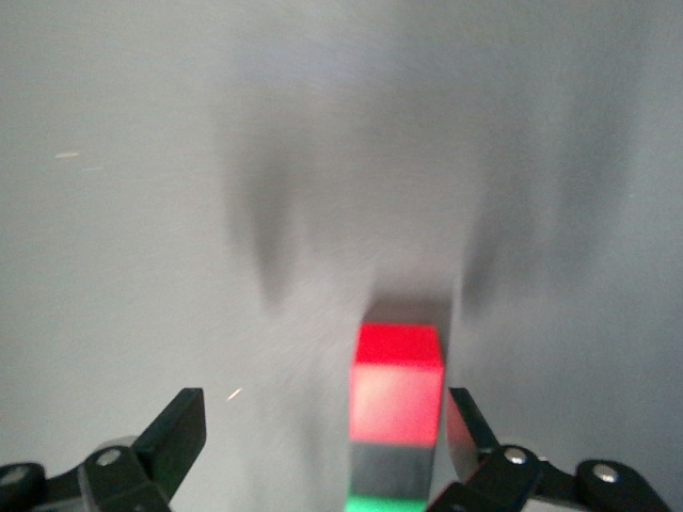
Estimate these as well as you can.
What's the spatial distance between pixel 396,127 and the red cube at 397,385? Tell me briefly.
Around 10.0 cm.
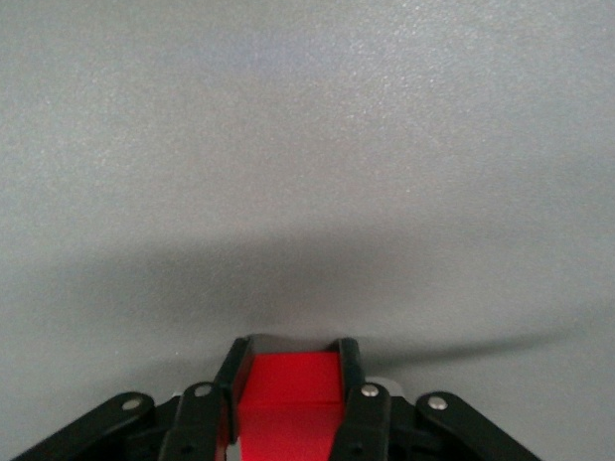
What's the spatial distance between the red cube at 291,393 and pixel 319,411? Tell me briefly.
Around 1.1 cm.
